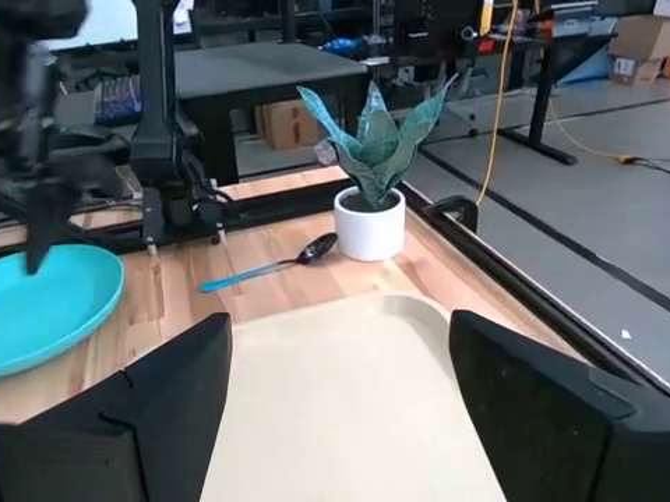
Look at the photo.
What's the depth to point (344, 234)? Point (344, 234) sits about 62.6 cm away.
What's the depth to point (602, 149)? Point (602, 149) sits about 307.4 cm away.
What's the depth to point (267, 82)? Point (267, 82) sits about 101.2 cm away.
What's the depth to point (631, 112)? Point (631, 112) sits about 365.0 cm away.
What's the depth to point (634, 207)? Point (634, 207) sits about 243.5 cm away.
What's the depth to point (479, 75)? Point (479, 75) sits about 345.0 cm away.
